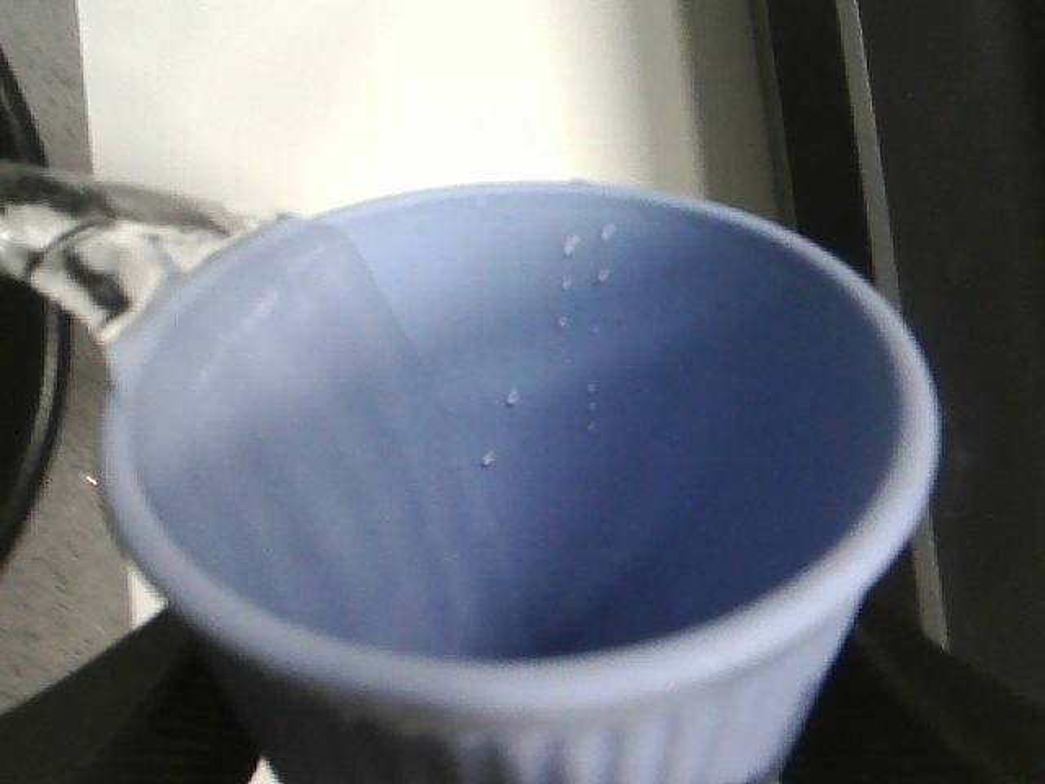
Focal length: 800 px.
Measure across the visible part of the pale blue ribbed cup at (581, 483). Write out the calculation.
True size ≈ 7.1 cm
Endpoints: (105, 483), (929, 483)
Size in pixels = 929 − 105 = 824 px
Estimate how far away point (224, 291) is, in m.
0.101
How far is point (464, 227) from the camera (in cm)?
11.8
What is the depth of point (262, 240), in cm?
11.0
